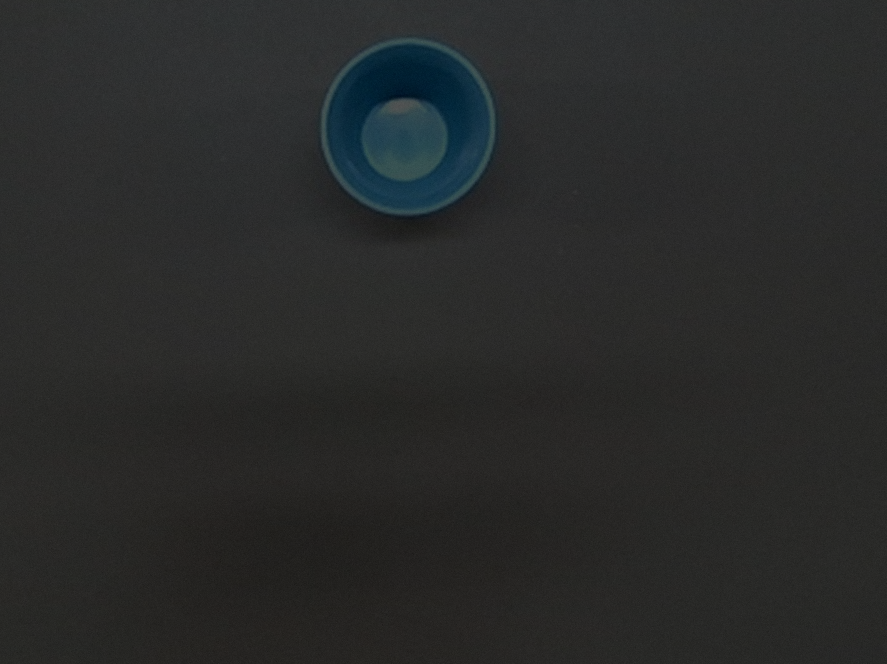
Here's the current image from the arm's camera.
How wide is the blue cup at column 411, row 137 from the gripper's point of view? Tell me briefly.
89mm or so.
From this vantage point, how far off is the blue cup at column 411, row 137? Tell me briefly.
Roughly 535mm.
